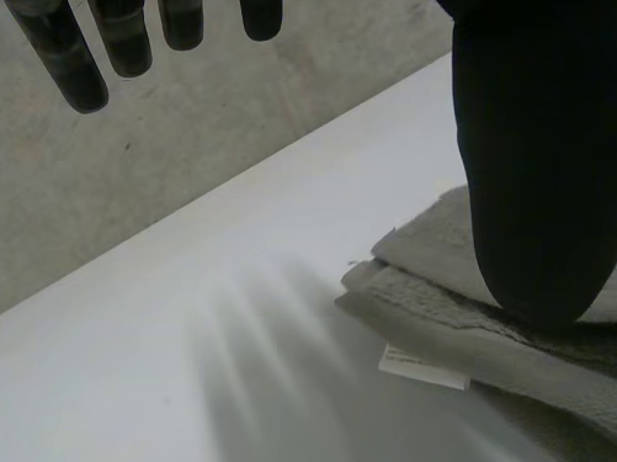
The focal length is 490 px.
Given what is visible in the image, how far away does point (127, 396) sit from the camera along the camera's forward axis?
30.5 cm

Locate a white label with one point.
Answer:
(425, 367)

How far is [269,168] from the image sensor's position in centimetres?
59.5

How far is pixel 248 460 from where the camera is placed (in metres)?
0.215

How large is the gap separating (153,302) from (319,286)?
0.561 feet

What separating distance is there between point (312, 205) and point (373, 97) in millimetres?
281

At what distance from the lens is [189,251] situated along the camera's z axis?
0.479 metres

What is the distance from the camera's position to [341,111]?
660 mm

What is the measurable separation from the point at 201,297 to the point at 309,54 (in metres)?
0.384

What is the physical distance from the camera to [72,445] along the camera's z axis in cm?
28.2

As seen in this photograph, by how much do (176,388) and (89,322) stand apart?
7.73 inches

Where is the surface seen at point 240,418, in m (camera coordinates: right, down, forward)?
(-0.034, 0.093, 0.240)

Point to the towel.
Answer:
(573, 354)

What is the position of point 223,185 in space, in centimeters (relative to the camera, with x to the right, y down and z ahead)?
(-11.1, -5.9, 62.1)

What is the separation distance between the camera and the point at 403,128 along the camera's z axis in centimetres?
50.7

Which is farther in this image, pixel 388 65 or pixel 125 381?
pixel 388 65

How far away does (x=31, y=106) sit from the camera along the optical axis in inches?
20.99

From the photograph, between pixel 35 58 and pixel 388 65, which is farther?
pixel 388 65

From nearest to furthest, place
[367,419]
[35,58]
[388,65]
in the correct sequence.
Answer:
1. [367,419]
2. [35,58]
3. [388,65]
